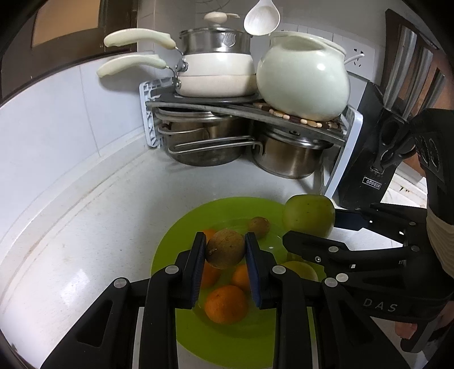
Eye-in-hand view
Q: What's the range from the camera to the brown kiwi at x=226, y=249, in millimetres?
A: 104
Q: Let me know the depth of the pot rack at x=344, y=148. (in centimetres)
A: 20
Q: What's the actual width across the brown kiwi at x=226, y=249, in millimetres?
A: 24
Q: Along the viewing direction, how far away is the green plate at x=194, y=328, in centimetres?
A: 13
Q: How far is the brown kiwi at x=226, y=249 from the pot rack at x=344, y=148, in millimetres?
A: 213
